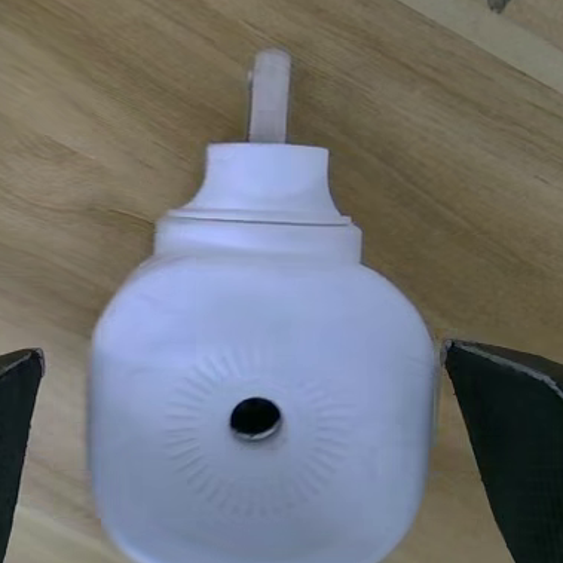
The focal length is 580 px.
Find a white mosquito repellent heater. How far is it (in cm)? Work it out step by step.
Location: (263, 370)
Endpoints: (106, 310), (424, 326)
Apparent span = sqrt((424 - 106)^2 + (326 - 310)^2) = 318 px
Actual span ≈ 4.9 cm
Distance from the camera = focal length * actual span / apparent span = 580 * 4.9 / 318 = 8.9 cm
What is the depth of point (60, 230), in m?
0.124
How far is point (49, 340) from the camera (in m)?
0.130
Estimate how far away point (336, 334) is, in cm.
8.5
